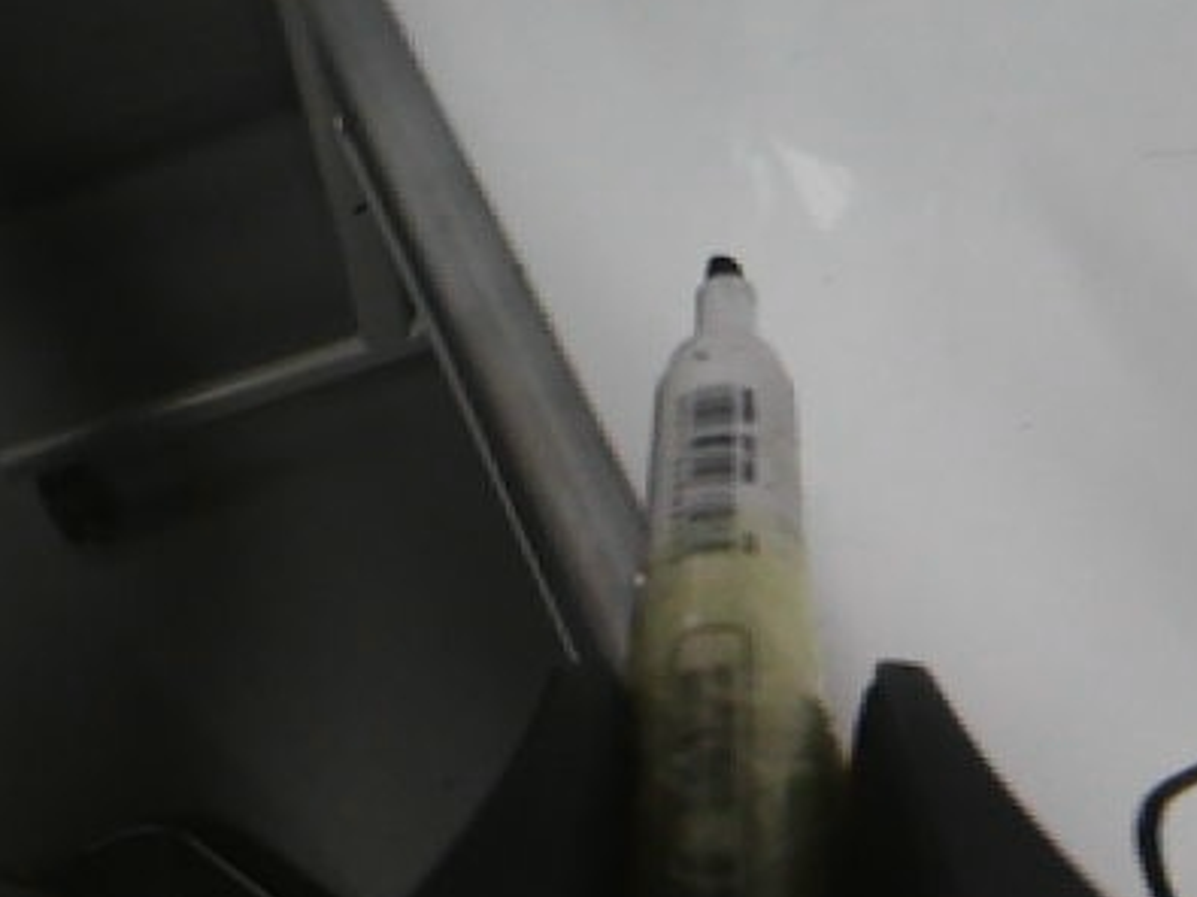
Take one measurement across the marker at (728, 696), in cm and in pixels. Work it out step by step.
Actual span: about 1.3 cm
Opposite edges: (634, 696), (819, 696)
Apparent span = 819 - 634 = 185 px
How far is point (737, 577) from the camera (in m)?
0.113
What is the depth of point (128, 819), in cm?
104.3
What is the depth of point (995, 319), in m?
0.260
